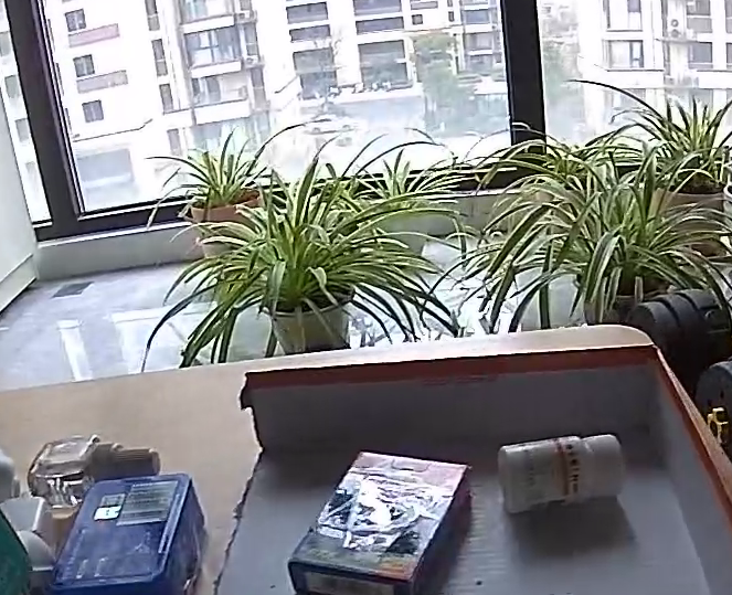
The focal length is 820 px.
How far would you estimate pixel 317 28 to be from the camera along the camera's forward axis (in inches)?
76.85

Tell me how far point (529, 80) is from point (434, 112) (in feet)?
0.81

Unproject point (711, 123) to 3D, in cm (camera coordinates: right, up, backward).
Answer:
(73.3, 39.6, -163.7)

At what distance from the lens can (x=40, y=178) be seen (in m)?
2.14

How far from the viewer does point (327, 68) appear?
1.99 m

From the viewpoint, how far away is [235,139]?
6.818 feet

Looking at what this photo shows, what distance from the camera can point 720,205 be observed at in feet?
5.11

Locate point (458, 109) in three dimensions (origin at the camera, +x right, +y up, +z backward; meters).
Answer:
(0.225, 0.468, -1.991)

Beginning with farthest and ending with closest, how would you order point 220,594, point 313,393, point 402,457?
point 313,393, point 402,457, point 220,594

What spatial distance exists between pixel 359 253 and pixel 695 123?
0.79 metres

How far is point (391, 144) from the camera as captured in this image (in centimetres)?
203.8

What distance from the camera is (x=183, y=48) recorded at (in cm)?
200.2

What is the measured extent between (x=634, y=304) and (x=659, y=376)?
86.4 centimetres

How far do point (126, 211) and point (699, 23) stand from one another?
1.54 m

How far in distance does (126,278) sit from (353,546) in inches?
71.75

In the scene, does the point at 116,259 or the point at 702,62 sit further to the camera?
the point at 116,259

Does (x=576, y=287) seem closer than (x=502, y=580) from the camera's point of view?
No

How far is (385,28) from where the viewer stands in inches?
76.16

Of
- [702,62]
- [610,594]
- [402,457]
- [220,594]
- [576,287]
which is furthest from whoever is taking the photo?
[702,62]

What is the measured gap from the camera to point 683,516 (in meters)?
0.36

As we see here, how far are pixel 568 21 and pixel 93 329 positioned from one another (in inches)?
51.68

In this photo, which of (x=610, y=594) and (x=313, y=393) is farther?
(x=313, y=393)

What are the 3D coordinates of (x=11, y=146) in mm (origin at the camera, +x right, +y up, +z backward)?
(-931, 427, -2022)
